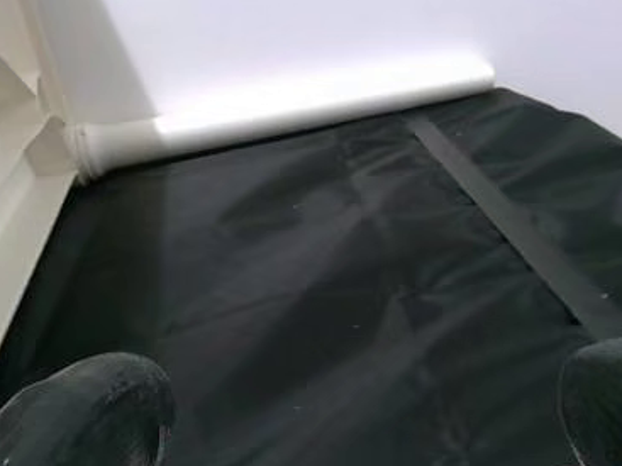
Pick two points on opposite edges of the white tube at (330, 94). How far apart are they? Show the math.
True size ≈ 36.6 cm
Opposite edges: (74, 150), (483, 61)
Size in pixels = √((483 − 74)² + (150 − 61)²) = 419 px
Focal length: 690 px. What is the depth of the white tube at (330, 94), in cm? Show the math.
Depth = focal length × true size ÷ size in pixels = 690 × 36.6 ÷ 419 = 60.3 cm
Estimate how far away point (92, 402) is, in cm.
7.7
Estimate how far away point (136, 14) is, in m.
0.569
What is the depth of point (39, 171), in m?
0.556
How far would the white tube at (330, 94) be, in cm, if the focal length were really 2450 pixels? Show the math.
Depth = focal length × true size ÷ size in pixels = 2450 × 36.6 ÷ 419 = 214.0 cm
